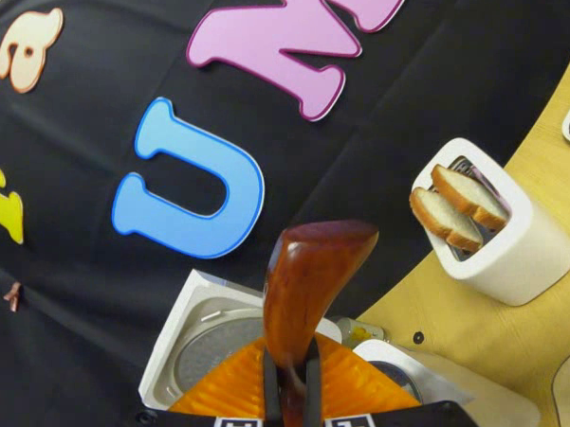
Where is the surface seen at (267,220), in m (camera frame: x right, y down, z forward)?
(-0.036, 0.016, 0.640)

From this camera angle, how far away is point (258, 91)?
514 millimetres

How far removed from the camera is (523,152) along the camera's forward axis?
422mm

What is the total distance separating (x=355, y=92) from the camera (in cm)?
50.0

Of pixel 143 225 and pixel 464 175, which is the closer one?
pixel 464 175

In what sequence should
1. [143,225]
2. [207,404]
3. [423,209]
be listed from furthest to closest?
[143,225]
[423,209]
[207,404]

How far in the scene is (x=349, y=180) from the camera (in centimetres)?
59.0

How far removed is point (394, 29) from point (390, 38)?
0.022 m

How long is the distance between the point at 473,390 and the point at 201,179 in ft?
2.000

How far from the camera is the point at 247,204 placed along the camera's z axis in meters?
0.629

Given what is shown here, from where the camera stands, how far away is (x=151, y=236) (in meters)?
0.679

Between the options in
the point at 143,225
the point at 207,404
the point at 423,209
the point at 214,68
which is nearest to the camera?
the point at 207,404

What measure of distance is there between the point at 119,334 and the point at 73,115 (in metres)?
0.824

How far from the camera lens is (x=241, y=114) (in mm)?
538

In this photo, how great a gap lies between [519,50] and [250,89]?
1.906 ft

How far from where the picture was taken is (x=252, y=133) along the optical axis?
21.86 inches

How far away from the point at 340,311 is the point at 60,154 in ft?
2.800

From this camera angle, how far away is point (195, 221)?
654mm

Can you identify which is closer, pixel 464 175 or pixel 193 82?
pixel 464 175

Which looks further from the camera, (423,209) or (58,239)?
(58,239)

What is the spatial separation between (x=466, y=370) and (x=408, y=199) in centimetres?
41.0

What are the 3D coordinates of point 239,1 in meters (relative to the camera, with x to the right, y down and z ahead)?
(-0.085, -0.435, 0.418)

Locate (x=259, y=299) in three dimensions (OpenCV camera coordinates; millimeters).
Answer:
(-31, 118, 353)
